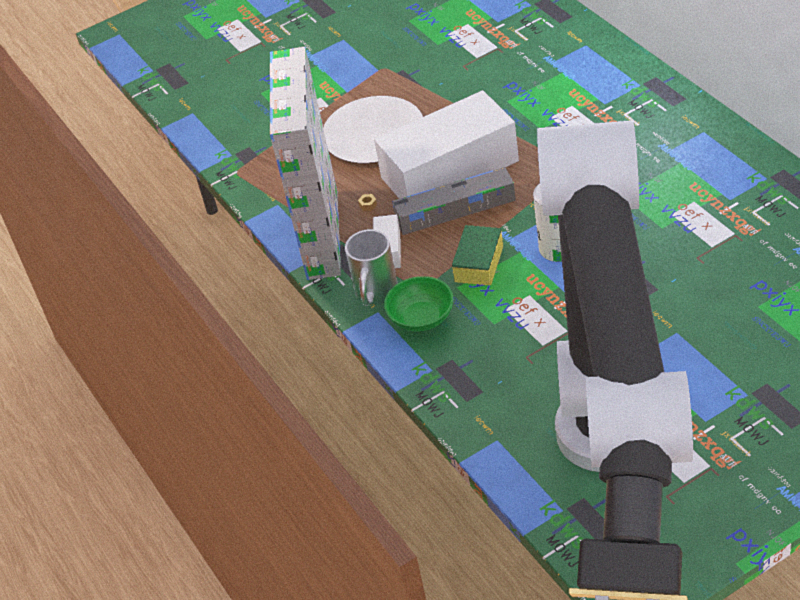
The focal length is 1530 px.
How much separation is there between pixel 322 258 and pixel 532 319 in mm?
345

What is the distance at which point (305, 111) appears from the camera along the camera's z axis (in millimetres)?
2231

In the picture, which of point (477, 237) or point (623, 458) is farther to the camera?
point (477, 237)

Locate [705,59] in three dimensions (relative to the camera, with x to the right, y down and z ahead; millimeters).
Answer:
(510, -402, 2560)

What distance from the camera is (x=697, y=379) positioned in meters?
2.170

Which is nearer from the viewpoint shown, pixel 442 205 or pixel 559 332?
pixel 559 332

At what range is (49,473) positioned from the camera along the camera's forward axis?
3147mm

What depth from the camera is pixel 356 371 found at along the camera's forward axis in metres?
3.227

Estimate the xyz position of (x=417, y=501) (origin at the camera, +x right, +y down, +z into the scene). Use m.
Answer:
(0.034, 0.390, 2.970)

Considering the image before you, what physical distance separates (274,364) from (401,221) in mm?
917

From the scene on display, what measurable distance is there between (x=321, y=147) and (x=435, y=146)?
20.0 centimetres

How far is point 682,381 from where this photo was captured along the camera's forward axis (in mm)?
1685

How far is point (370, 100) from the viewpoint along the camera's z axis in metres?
2.693

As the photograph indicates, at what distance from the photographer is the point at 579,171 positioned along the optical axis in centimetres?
174.9

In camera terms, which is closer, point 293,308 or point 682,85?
point 682,85

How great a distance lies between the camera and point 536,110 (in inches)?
103.66

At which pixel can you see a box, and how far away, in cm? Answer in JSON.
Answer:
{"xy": [447, 146], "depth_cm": 246.6}

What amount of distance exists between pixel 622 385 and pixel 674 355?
0.536 metres
